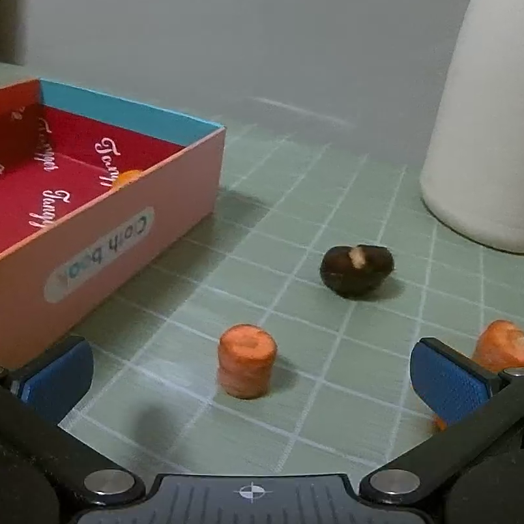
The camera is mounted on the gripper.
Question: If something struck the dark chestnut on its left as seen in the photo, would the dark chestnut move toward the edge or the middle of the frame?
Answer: the edge

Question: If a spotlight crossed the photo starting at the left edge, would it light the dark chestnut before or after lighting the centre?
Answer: after

